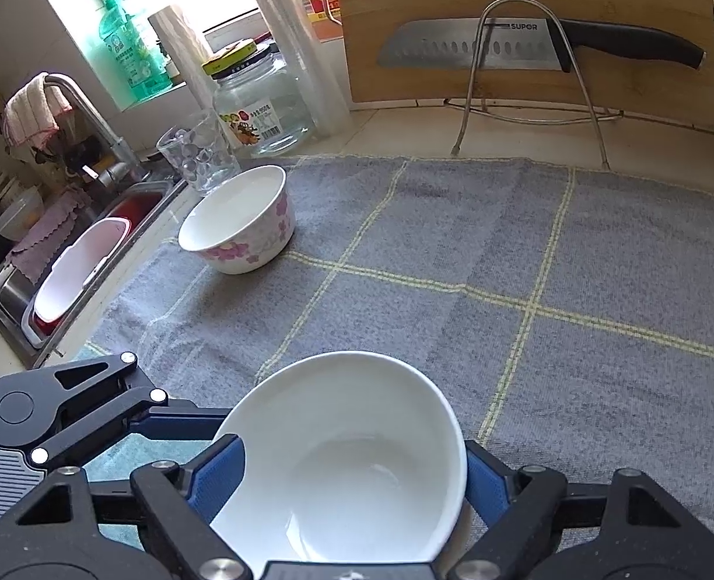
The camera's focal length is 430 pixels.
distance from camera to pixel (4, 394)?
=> That's 6in.
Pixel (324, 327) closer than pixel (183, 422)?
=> No
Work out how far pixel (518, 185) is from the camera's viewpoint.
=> 14in.
